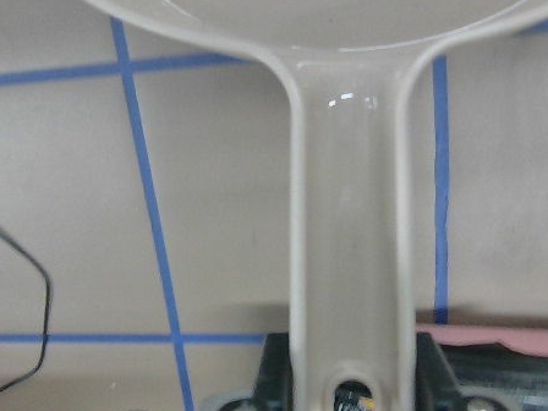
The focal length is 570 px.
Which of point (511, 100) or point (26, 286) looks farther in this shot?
point (26, 286)

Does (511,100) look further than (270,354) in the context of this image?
Yes

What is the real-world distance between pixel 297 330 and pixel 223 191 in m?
0.358

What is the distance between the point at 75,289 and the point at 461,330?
1.195 feet

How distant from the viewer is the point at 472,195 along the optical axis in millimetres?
435

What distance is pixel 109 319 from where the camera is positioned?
56.8 cm

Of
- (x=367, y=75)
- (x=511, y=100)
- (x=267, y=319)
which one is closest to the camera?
(x=367, y=75)

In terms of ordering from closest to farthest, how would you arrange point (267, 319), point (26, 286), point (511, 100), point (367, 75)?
1. point (367, 75)
2. point (511, 100)
3. point (267, 319)
4. point (26, 286)

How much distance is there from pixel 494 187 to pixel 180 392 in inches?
14.49

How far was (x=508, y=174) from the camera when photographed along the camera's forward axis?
424 mm

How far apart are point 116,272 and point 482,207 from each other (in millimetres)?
334

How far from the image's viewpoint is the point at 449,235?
0.451 metres

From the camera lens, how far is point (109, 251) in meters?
0.540

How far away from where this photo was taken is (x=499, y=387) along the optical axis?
0.434m

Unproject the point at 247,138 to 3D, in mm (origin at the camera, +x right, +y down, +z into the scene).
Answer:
(-21, -54, 472)

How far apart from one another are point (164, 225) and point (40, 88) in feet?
0.501

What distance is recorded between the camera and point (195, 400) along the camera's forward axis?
0.586 metres

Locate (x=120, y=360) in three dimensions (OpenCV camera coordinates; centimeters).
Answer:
(-15.6, 15.8, 58.5)

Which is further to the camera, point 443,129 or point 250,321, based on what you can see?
point 250,321

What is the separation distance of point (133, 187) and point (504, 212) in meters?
0.310

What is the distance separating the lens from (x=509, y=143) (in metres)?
0.419

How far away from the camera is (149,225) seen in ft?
1.706

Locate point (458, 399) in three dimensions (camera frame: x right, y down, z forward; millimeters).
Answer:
(36, 38, 109)
